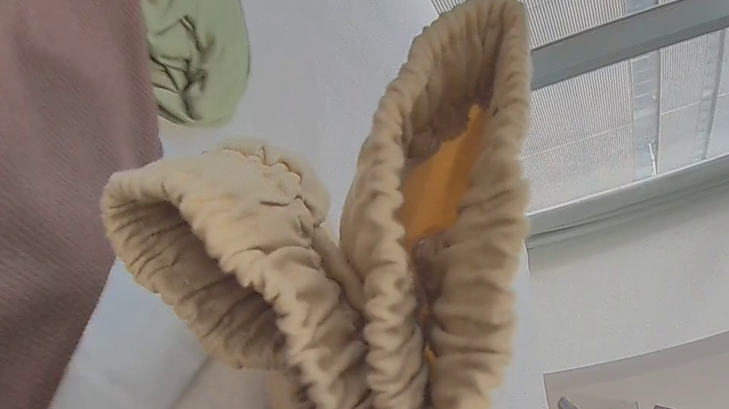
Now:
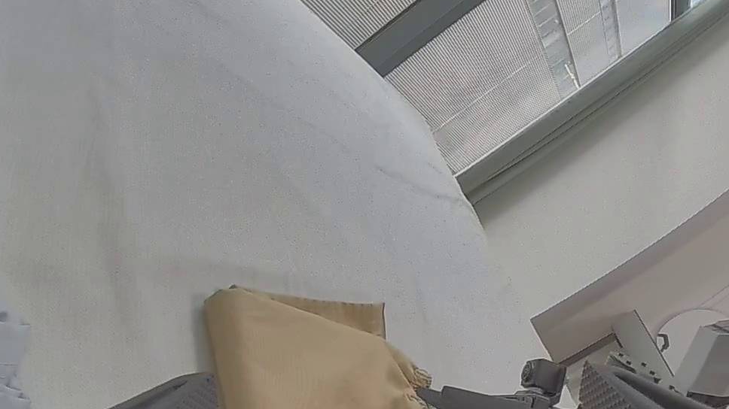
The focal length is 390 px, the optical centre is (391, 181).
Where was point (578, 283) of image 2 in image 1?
[594, 357]
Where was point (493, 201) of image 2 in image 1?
[542, 253]
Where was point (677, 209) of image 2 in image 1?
[710, 320]
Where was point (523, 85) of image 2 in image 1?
[607, 155]
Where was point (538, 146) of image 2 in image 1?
[602, 217]
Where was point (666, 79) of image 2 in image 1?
out of view
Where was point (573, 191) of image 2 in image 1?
[620, 270]
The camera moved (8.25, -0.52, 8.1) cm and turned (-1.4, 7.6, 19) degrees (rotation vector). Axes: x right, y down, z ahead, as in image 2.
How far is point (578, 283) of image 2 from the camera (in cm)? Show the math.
In image 1: (594, 357)
Lens distortion: too large to triangulate
Depth by eye ≈ 185.3 cm
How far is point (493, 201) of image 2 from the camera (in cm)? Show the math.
In image 1: (542, 253)
Lens distortion: too large to triangulate
Depth by eye ≈ 218.3 cm
